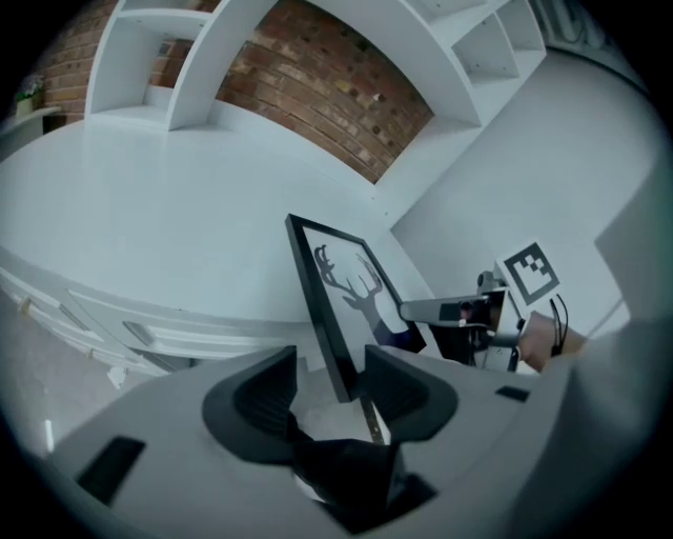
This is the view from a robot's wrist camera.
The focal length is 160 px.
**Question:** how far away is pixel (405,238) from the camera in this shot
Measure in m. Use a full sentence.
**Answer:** The distance between the lens and pixel (405,238) is 0.849 meters.

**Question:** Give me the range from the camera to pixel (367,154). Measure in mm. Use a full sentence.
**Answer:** The z-distance from the camera to pixel (367,154) is 618 millimeters.

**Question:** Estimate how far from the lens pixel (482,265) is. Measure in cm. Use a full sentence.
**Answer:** Looking through the camera, pixel (482,265) is about 51.7 centimeters away.

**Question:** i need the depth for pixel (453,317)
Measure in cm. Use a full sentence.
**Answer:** In camera coordinates, pixel (453,317) has a depth of 14.1 centimeters.

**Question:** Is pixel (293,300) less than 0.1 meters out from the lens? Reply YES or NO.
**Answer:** NO

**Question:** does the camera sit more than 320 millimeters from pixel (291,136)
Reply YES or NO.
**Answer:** YES

